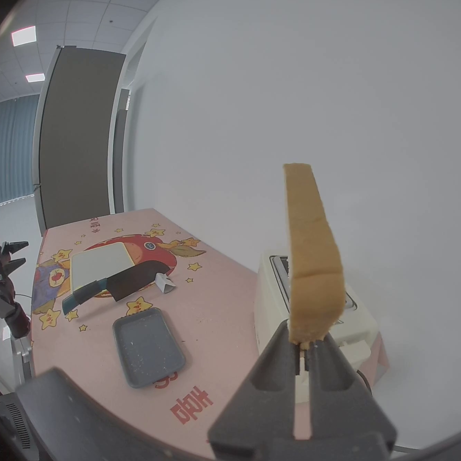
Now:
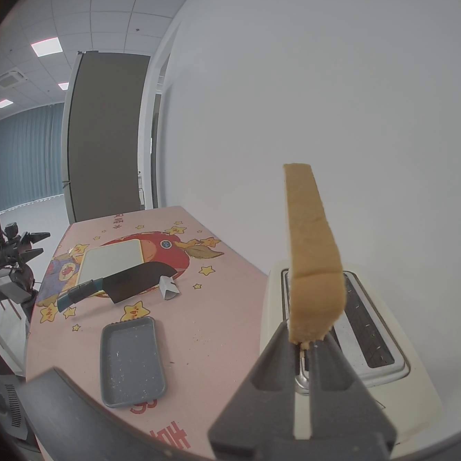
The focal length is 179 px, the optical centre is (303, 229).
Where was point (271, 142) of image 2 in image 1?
[251, 158]
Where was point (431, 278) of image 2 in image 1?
[371, 258]
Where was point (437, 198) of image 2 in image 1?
[372, 205]
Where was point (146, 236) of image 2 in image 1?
[129, 239]
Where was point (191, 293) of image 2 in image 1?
[186, 286]
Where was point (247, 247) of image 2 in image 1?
[228, 245]
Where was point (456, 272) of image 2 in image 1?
[388, 253]
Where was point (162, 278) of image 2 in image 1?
[158, 275]
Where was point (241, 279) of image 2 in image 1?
[226, 271]
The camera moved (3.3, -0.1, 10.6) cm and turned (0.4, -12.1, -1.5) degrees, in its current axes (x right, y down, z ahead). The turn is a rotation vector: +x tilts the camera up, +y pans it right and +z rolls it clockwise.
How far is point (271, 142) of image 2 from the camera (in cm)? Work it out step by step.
Same point in image 1: (251, 158)
Lens distortion: too large to triangulate
Estimated depth ≈ 35.9 cm
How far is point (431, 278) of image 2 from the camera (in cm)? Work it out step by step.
Same point in image 1: (371, 258)
Lens distortion: too large to triangulate
Estimated depth ≈ 21.3 cm
